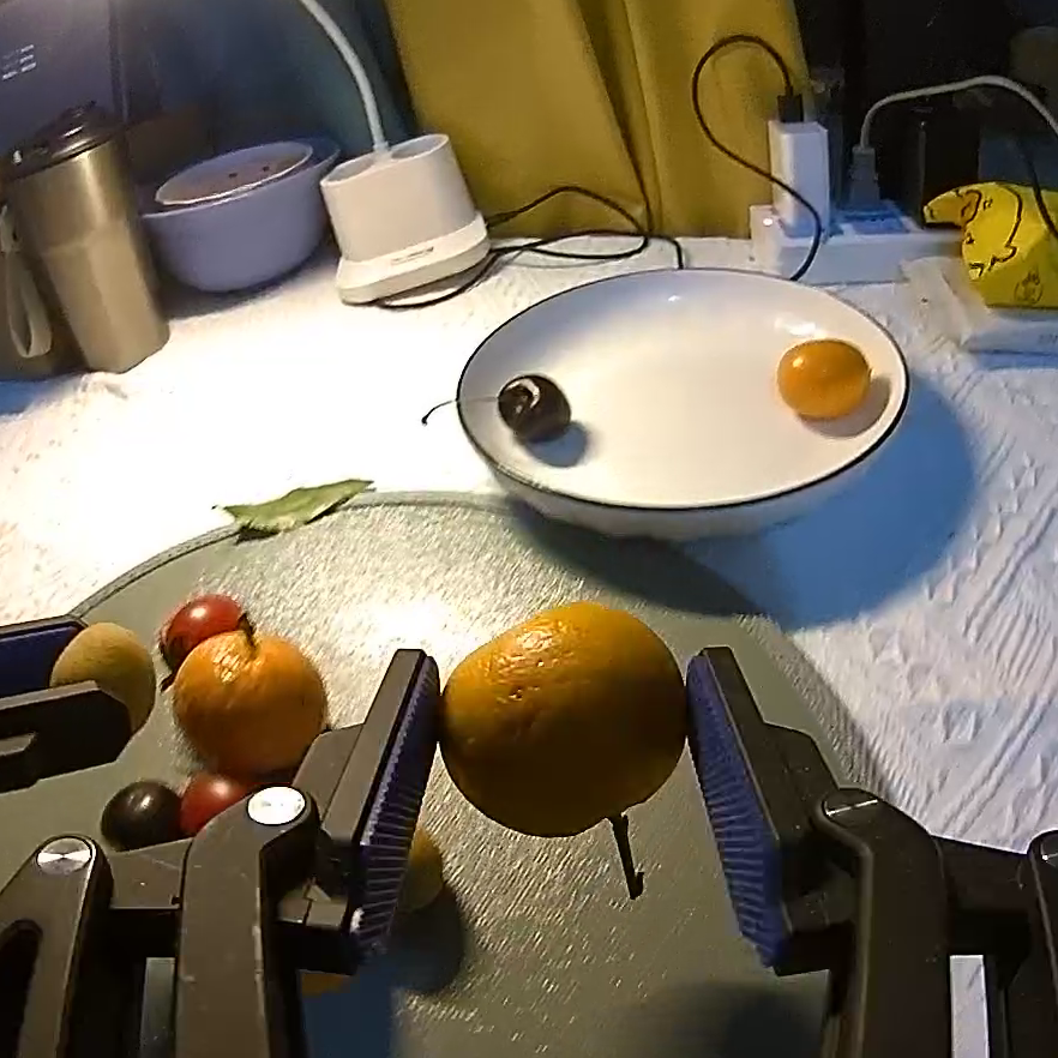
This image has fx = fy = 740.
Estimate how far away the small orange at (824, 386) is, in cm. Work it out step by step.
Physical size ≈ 3.2 cm
Edges: (824, 338), (824, 420)
Size in pixels = 420 − 338 = 82 px
Distance from the camera = focal length × physical size ÷ size in pixels = 740 × 3.2 ÷ 82 = 28.9 cm
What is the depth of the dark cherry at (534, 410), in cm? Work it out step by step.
Physical size ≈ 2.9 cm
Edges: (512, 379), (555, 438)
Size in pixels = √((555 − 512)² + (438 − 379)²) = 73 px
Distance from the camera = focal length × physical size ÷ size in pixels = 740 × 2.9 ÷ 73 = 29.4 cm
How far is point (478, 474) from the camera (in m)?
0.29
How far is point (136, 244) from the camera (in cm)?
39.6
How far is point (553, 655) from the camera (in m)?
0.11
